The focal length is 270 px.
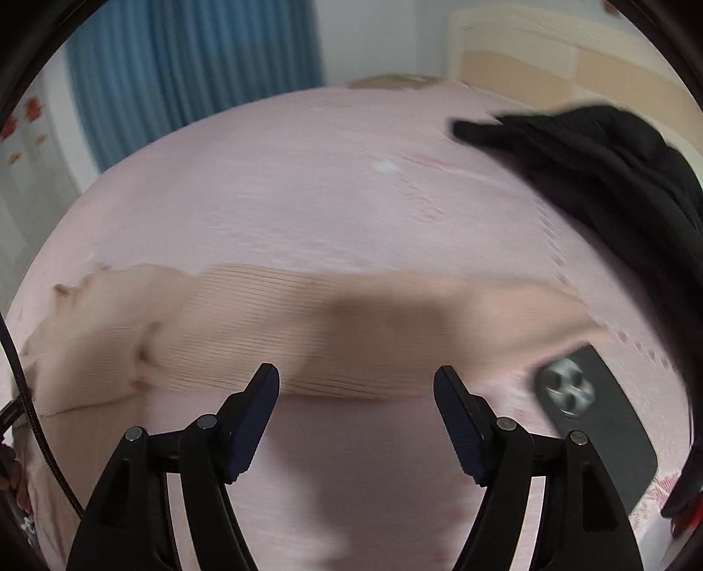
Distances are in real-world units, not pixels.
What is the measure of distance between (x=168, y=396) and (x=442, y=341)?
208mm

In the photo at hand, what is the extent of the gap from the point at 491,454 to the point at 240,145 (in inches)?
26.28

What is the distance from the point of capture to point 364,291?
0.679ft

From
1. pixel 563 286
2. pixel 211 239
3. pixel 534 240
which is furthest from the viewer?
pixel 211 239

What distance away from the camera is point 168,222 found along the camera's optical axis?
326 mm

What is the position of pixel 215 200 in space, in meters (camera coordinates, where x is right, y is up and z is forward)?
(-0.209, 0.147, 0.344)

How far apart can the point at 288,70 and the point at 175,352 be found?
2001 mm

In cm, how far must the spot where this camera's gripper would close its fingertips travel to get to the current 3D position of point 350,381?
4.1

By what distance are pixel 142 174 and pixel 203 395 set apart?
0.780 m

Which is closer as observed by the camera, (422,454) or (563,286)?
(422,454)

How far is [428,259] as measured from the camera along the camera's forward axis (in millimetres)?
233

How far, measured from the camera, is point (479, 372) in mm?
163

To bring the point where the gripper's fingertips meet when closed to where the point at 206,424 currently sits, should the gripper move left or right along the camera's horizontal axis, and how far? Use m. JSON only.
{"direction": "left", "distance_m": 0.047}

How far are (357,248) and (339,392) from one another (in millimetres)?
136

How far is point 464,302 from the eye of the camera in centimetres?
20.0

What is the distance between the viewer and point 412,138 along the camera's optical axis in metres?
0.440

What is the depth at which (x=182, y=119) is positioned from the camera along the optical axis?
128.4 cm

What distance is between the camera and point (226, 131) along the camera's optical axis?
638 mm

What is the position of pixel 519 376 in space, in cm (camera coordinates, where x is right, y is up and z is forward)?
(11.2, -5.3, 15.8)

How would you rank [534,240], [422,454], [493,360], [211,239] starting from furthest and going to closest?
[211,239]
[534,240]
[493,360]
[422,454]

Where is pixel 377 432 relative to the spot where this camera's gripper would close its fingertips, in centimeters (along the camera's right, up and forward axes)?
(1.1, -4.2, 1.7)

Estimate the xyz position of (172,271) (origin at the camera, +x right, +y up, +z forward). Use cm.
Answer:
(-20.0, 3.0, 24.5)

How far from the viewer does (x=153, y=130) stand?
49.24 inches

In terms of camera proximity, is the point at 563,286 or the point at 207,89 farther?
the point at 207,89

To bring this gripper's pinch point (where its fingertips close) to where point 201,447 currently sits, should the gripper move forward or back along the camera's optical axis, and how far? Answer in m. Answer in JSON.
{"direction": "back", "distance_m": 0.071}

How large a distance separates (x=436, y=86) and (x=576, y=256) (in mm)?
1282

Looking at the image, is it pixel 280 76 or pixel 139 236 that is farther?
pixel 280 76
